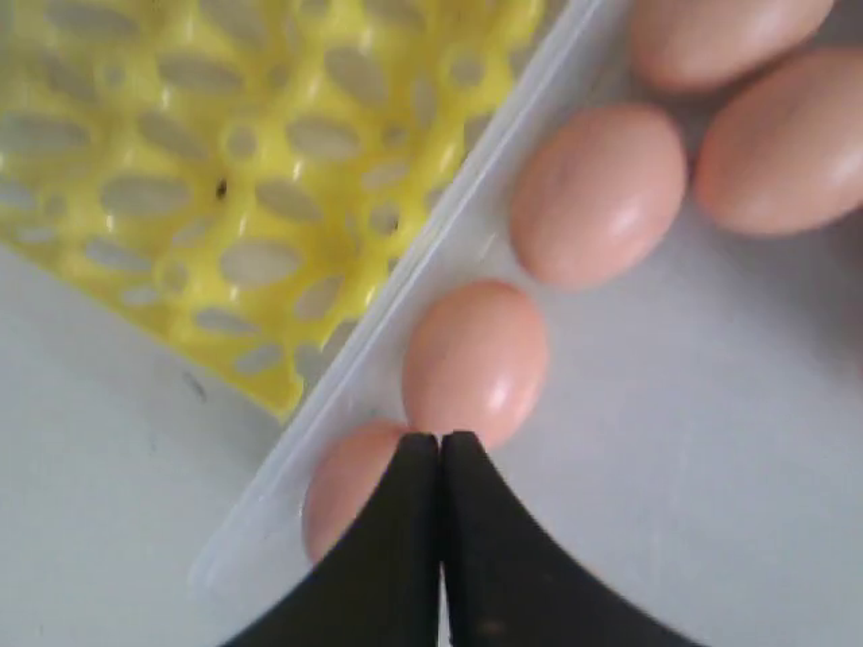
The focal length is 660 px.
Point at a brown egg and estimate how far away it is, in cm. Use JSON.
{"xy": [598, 198], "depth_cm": 17.3}
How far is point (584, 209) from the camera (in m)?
0.174
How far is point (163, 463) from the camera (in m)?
0.266
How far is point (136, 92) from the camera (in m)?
0.206
